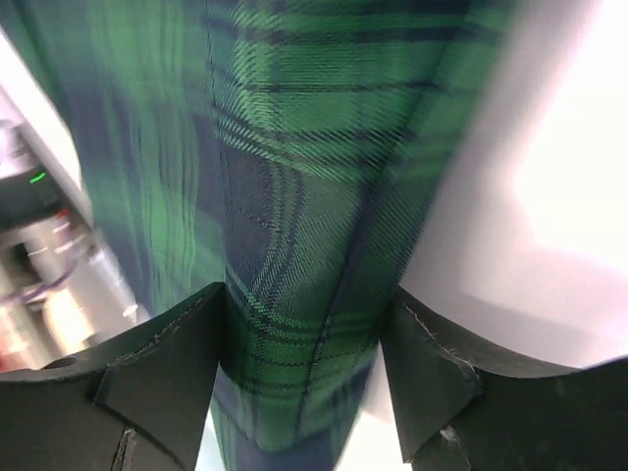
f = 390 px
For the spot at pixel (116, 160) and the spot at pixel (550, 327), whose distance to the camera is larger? spot at pixel (116, 160)
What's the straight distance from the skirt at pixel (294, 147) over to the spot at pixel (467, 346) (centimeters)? 5.8
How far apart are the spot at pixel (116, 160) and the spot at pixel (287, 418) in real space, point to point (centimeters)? 15.7
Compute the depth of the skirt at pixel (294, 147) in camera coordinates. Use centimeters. 8.9
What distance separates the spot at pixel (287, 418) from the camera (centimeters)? 12.8
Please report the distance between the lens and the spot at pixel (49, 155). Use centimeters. 40.2
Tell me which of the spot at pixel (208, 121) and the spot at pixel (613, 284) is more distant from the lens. spot at pixel (208, 121)
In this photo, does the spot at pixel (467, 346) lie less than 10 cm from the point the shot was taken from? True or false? true
